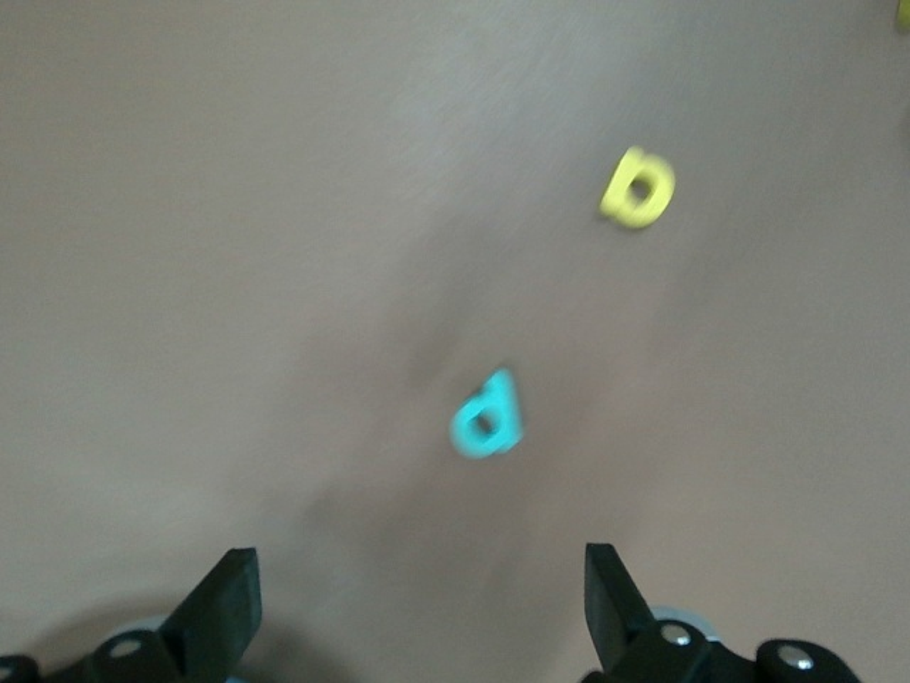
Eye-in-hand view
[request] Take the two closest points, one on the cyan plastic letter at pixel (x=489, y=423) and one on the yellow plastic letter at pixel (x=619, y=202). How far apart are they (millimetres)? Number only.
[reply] 73
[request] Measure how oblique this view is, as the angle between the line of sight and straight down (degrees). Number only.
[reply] 7
